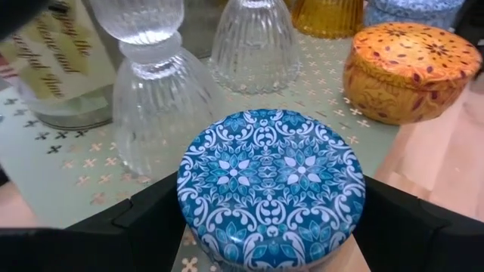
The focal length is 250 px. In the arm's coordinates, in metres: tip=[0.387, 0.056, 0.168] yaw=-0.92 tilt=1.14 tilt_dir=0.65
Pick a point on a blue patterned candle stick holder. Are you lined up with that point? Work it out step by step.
Blue patterned candle stick holder: at (270, 181)
Going straight down, the gripper lands at: (266, 181)
Gap right in the image ≈ -0.002 m
Gap up in the image ≈ -0.019 m
Image right, in the arm's axes = (cos(yaw), sin(yaw)) = (cos(-0.92), sin(-0.92)) = (0.606, -0.796)
Image up, in the arm's axes = (-sin(yaw), cos(yaw)) = (0.796, 0.606)
Move = gap right * image right + gap up * image up = -0.002 * (0.606, -0.796) + (-0.019) * (0.796, 0.606) = (-0.016, -0.010) m
Goal = tip + move = (0.387, 0.056) + (-0.016, -0.010) = (0.371, 0.046) m
Length of the move = sqrt((-0.016)^2 + (-0.010)^2) = 0.019 m
Lined up (within 0.02 m)? 0.019 < 0.02, so yes
